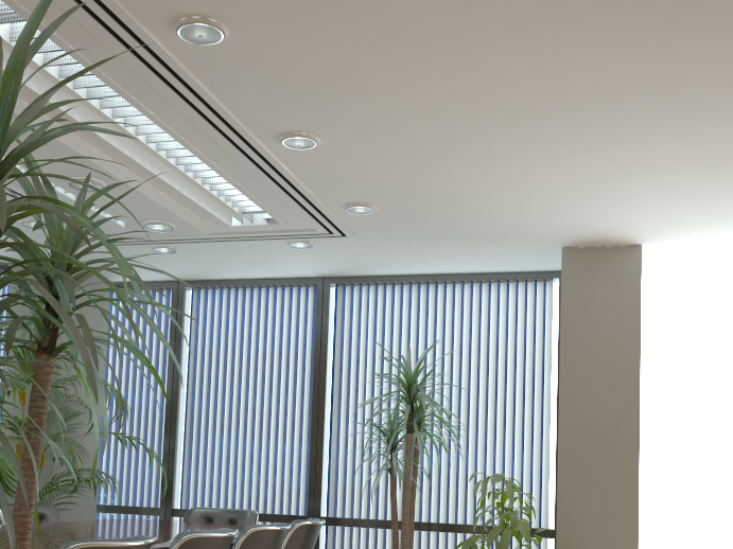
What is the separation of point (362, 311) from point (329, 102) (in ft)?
13.8

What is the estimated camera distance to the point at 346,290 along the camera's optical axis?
29.5 ft

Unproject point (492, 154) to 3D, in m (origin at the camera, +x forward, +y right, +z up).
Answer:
(5.57, 0.72, 0.68)

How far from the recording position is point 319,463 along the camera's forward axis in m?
8.55

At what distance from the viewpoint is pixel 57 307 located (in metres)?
1.54

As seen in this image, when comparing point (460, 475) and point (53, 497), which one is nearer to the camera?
point (53, 497)

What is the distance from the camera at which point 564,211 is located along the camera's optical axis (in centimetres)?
664

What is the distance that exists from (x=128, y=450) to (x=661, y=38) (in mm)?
6830

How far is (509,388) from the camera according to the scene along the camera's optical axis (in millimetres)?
8388

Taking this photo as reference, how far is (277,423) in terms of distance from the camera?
8907 millimetres

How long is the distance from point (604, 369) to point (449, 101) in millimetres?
3246

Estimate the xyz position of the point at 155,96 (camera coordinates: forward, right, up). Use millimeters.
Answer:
(4884, -1079, 899)

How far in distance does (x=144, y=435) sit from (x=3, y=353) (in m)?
1.58

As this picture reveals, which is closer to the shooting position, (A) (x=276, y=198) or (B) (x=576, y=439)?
(A) (x=276, y=198)

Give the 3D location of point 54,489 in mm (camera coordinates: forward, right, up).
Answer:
(8290, -2858, -1955)

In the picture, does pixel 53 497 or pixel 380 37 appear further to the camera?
pixel 53 497

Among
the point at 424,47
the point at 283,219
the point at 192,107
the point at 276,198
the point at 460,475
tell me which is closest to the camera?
the point at 424,47

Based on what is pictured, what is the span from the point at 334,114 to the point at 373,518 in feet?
14.9

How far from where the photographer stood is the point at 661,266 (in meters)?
8.12

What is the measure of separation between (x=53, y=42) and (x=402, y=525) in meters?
4.68

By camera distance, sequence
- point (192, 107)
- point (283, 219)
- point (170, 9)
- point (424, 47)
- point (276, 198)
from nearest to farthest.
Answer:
point (170, 9) → point (424, 47) → point (192, 107) → point (276, 198) → point (283, 219)

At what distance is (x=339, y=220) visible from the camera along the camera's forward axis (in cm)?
703

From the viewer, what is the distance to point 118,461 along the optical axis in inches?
362
